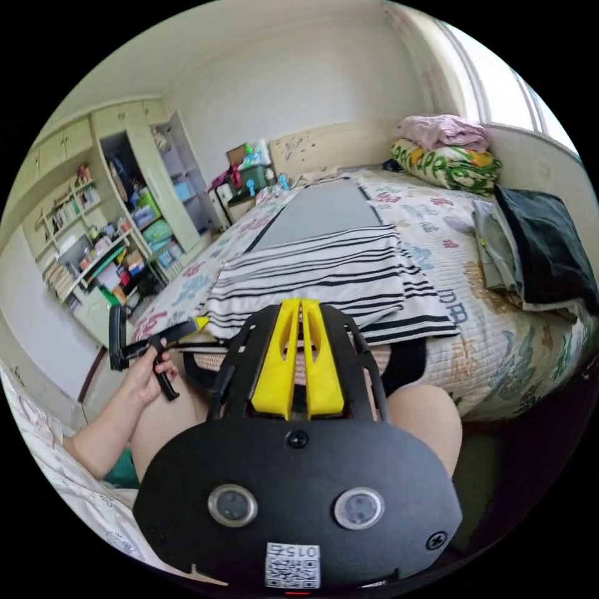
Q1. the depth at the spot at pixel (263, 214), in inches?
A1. around 57.7 in

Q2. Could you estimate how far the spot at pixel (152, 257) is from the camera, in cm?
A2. around 210.4 cm

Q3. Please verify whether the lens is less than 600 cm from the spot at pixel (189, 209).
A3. yep

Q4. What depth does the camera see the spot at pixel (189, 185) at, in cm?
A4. around 293.4 cm

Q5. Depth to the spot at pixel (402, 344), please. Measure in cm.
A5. around 32.8 cm

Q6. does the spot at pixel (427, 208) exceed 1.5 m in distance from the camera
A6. nope

